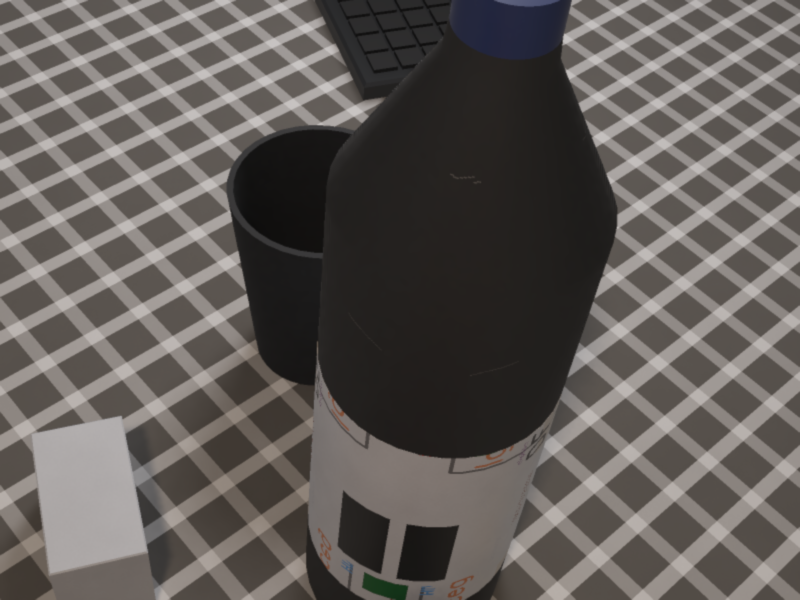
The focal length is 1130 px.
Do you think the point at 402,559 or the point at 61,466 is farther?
the point at 61,466

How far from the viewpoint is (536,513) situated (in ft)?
1.77

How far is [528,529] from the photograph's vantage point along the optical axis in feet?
1.75

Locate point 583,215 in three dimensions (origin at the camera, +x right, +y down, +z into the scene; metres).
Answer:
(0.051, -0.024, 0.317)

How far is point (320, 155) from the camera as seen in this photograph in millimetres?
546

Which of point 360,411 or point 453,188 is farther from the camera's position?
point 360,411

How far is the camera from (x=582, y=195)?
0.32 meters

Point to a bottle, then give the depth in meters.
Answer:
(451,308), 0.314 meters

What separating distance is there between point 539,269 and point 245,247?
22.0 cm

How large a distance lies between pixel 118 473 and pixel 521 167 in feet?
0.85

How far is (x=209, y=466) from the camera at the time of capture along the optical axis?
540 millimetres

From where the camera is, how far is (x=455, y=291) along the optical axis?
0.31 metres

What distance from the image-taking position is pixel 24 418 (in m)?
0.55

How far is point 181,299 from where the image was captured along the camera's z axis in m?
0.60

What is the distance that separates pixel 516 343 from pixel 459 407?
33 mm

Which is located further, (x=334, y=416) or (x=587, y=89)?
(x=587, y=89)

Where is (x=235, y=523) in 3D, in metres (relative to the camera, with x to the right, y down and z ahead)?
(-0.076, 0.103, 0.522)

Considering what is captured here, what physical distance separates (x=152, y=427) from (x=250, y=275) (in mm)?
95
